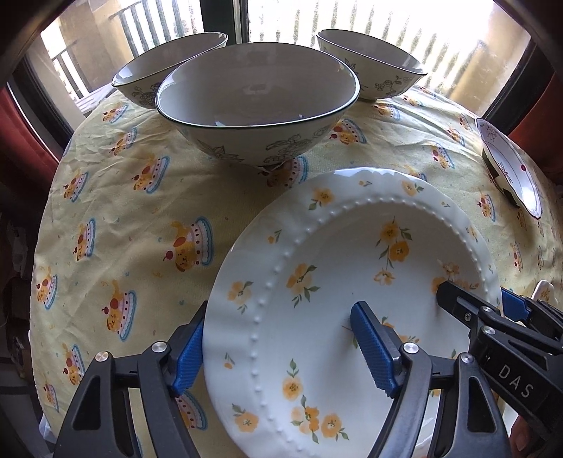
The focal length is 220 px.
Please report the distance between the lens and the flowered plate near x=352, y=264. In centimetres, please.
12.5 cm
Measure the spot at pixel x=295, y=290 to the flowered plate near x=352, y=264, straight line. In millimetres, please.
39 mm
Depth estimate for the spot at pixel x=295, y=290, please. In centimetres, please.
11.1 cm
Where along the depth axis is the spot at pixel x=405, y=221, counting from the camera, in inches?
4.8 in
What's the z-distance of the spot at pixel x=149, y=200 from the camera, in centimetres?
14.5 cm
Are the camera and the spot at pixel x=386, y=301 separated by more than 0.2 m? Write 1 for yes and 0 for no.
0
